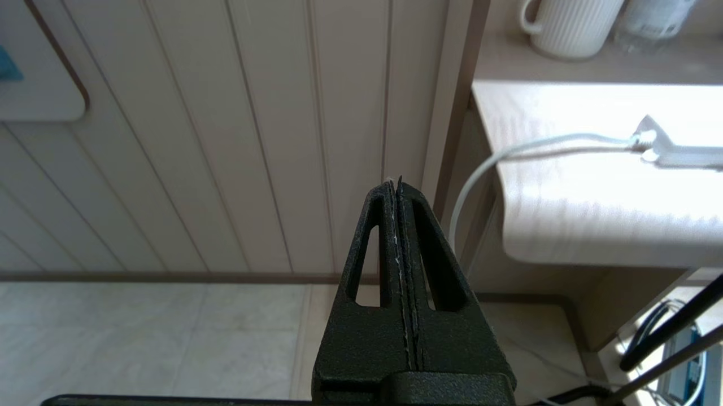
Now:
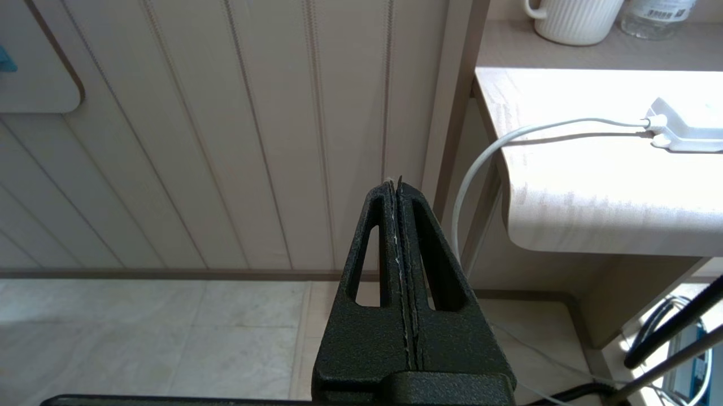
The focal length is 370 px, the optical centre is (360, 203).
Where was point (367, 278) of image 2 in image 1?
[367, 282]
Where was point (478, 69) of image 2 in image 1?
[475, 82]
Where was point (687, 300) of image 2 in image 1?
[682, 303]
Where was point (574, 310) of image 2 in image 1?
[570, 314]
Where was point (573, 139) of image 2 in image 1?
[566, 154]
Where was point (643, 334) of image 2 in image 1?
[639, 337]
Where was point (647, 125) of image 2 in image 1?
[636, 141]
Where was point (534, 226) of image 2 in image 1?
[527, 238]
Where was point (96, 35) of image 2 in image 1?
[101, 45]
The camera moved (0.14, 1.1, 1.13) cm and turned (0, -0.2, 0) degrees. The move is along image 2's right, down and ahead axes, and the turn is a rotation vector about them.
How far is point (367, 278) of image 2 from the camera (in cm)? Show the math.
Match in image 1: (367, 282)
Lens distortion: small
Without the rotation = (367, 282) rotated by (0, 0.2, 0) degrees = (368, 282)
Shift in y = 282 - 278 = 4 px, too small to triangulate
Depth by eye ≈ 103.4 cm
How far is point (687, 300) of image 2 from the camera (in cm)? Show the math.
Match in image 1: (682, 303)
Lens distortion: small
Without the rotation = (682, 303) rotated by (0, 0.2, 0) degrees = (684, 303)
Shift in x = 684 - 687 = -3 px, too small to triangulate
Depth by eye ≈ 90.4 cm
